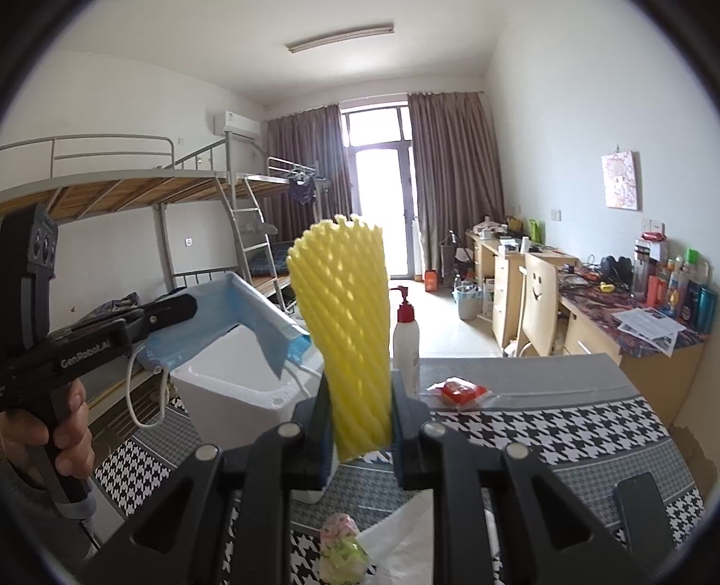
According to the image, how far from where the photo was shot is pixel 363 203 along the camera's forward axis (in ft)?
12.525

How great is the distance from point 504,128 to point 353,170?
7.178 ft

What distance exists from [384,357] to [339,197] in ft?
12.781

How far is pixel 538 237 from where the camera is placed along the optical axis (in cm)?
208.5

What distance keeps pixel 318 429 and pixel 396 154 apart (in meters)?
4.091

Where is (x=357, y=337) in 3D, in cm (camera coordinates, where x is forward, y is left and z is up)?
(9.7, 0.1, -1.1)

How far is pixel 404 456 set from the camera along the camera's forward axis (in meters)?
0.069

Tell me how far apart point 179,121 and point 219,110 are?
77.3 cm

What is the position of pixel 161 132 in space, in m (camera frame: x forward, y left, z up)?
(1.855, 2.058, 1.802)

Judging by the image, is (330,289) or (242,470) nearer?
(242,470)

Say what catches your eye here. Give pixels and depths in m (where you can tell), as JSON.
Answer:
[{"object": "dark phone", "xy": [644, 509]}, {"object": "houndstooth cloth", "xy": [563, 432], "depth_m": 0.294}, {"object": "yellow foam net sleeve", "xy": [347, 315]}, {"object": "white plastic bag", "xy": [405, 549]}, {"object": "box", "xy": [243, 374], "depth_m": 0.360}, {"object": "mask", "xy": [252, 315], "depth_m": 0.188}]

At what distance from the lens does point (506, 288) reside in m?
1.667

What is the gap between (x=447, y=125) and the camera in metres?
3.016

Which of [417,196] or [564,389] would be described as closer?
[564,389]

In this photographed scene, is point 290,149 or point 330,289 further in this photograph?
point 290,149

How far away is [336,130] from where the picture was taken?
132.05 inches

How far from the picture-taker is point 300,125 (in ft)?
11.244

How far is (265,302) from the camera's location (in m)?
0.188
